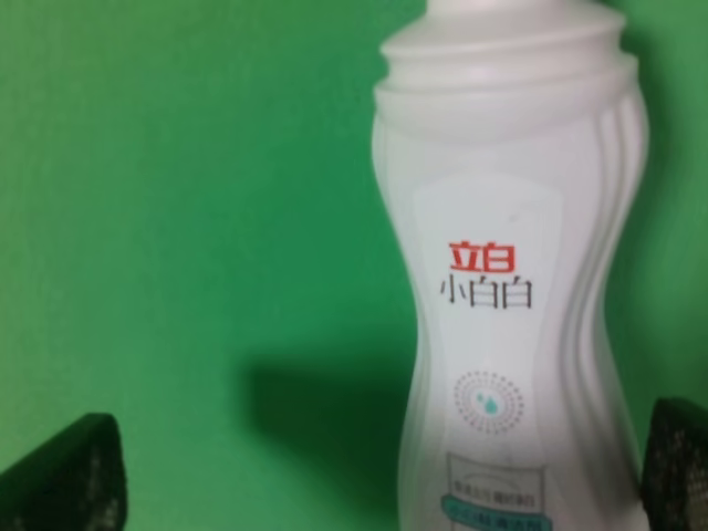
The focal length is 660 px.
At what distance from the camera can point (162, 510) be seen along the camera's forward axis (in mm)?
151

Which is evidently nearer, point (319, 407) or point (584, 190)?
point (584, 190)

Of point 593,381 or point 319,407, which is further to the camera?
point 319,407

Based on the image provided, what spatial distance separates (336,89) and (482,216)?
39 millimetres

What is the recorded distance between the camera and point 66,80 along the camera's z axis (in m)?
0.120

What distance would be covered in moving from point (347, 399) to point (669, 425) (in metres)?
0.062

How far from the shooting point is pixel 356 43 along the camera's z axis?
0.116 m

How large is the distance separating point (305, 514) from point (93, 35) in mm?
107

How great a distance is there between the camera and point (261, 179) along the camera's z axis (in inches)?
4.91

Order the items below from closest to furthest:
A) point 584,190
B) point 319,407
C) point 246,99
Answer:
point 584,190 → point 246,99 → point 319,407

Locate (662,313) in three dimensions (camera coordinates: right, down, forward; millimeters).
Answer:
(60, 8, 130)

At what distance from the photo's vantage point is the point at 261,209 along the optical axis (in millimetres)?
127

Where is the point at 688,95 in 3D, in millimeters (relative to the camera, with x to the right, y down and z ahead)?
(58, -30, 116)

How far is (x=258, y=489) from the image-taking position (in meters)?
0.148

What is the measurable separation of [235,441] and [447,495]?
2.07 inches

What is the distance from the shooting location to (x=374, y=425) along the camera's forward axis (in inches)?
5.62

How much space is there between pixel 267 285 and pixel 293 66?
42 millimetres

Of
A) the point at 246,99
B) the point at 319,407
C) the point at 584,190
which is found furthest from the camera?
the point at 319,407

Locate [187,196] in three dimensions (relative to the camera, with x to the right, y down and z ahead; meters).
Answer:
(-0.031, -0.014, 0.126)

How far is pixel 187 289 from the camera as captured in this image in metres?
0.133

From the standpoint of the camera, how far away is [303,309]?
134 millimetres

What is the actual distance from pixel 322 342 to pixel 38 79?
72mm

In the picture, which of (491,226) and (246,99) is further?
(246,99)
